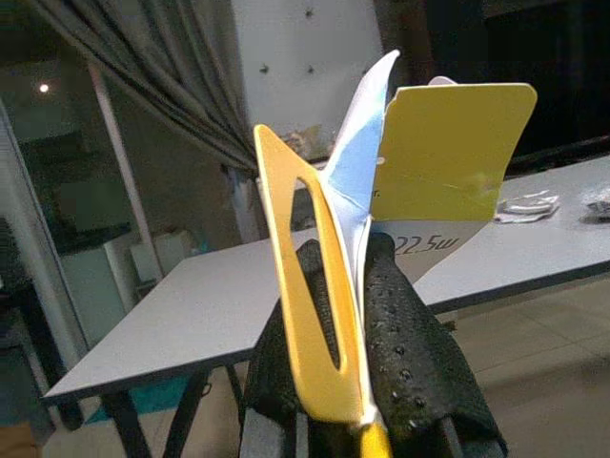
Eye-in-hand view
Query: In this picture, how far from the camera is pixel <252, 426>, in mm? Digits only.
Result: 59
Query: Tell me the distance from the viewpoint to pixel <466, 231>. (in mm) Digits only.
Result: 129
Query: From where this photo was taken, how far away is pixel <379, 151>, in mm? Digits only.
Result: 103
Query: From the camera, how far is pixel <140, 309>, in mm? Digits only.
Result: 795
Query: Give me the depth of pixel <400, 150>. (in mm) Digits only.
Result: 104
